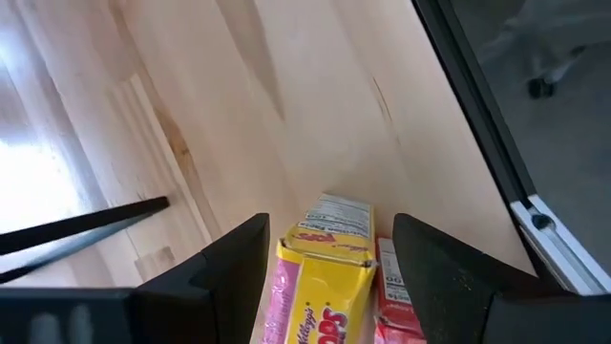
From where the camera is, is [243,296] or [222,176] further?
[222,176]

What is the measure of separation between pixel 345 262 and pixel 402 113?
142 mm

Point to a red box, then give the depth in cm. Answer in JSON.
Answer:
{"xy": [389, 296], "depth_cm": 15.5}

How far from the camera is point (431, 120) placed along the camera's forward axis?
0.23 m

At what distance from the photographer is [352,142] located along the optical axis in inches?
9.72

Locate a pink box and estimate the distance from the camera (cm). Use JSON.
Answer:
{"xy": [270, 308], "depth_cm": 15.2}

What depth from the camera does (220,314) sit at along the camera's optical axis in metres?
0.06

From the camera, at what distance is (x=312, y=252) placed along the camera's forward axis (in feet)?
0.47

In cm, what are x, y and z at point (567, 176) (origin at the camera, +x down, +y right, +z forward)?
(0.1, 18.8, 22.1)

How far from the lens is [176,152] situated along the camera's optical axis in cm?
27.7

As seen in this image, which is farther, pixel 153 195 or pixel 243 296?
pixel 153 195

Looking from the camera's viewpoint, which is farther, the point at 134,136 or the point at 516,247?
the point at 134,136

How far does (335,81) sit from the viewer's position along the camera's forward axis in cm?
24.5

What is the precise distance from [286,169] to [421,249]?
0.597 ft

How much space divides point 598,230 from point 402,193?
0.455ft

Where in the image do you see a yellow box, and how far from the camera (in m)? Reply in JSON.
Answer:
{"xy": [329, 277], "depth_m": 0.139}

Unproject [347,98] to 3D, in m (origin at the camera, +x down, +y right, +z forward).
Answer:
(-0.060, 0.032, 0.244)

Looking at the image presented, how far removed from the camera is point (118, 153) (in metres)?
0.29

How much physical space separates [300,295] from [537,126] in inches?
8.23

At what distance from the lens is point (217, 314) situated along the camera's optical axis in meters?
0.06
